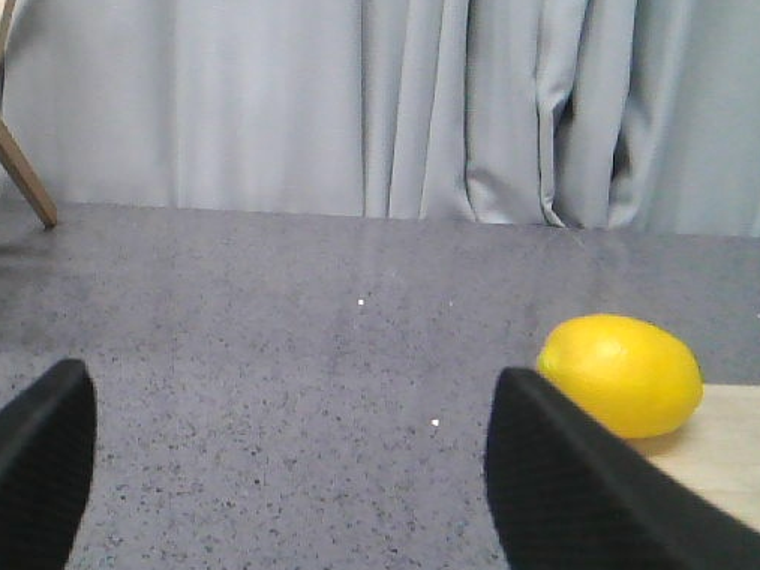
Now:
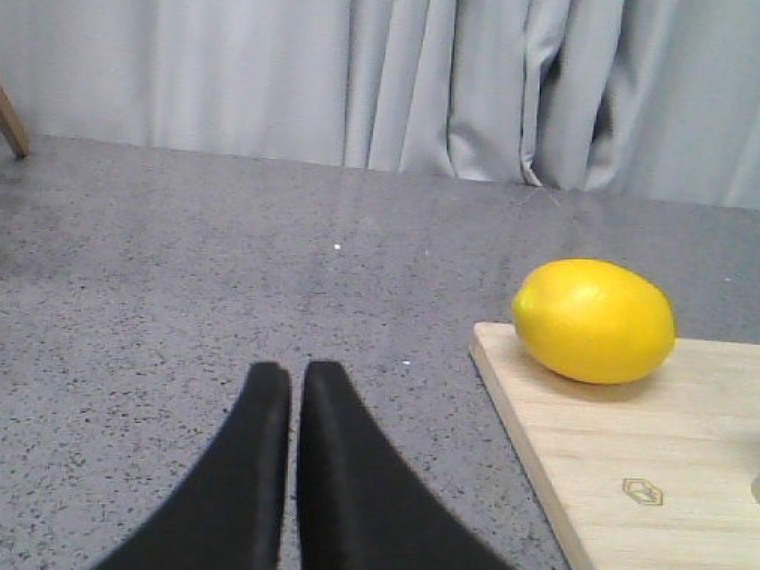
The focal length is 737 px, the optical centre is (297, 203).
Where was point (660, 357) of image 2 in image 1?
[689, 411]
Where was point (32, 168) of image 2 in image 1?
[60, 238]
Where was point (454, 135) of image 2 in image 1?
[473, 180]
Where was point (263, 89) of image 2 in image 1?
[281, 147]
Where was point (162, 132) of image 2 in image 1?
[185, 193]
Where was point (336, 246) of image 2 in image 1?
[360, 302]
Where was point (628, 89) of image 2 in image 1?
[644, 126]
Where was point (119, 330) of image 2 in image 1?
[150, 402]
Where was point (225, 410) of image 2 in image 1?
[257, 481]
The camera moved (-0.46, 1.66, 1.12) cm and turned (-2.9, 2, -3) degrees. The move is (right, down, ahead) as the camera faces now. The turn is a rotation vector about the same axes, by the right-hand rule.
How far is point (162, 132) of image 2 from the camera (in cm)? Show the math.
In image 1: (185, 193)
Lens distortion: small
Corrected for the turn = (185, 193) rotated by (2.9, -2, 3) degrees = (160, 149)
Parallax in y = 149 − 132 = 17 px
Pixels from centre = 149 − 203 = -54 px
Depth = (focal length × move down − pixels from centre × move ahead) / parallax = (737 × 1.66 − (-54) × 1.12) / 17 = (1223.42 − (-60.48)) / 17 = 1283.9 / 17 = 75.5 cm
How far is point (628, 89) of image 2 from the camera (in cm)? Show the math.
In image 1: (644, 126)
Lens distortion: small
Corrected for the turn = (644, 126) rotated by (2.9, -2, 3) degrees = (619, 107)
Parallax in y = 107 − 89 = 18 px
Pixels from centre = 107 − 203 = -96 px
Depth = (focal length × move down − pixels from centre × move ahead) / parallax = (737 × 1.66 − (-96) × 1.12) / 18 = (1223.42 − (-107.52)) / 18 = 1330.94 / 18 = 73.9 cm
